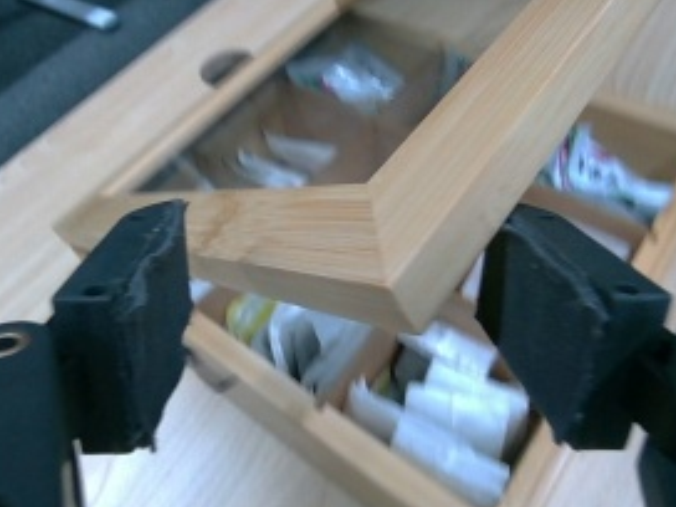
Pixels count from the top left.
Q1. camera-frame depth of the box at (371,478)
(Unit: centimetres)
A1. 18.8 centimetres

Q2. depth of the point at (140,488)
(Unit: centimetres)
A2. 25.9 centimetres

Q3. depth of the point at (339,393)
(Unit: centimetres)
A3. 20.7 centimetres

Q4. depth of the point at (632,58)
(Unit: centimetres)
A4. 41.3 centimetres

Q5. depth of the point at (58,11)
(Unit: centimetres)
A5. 176.9 centimetres

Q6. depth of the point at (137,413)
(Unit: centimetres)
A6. 7.6 centimetres

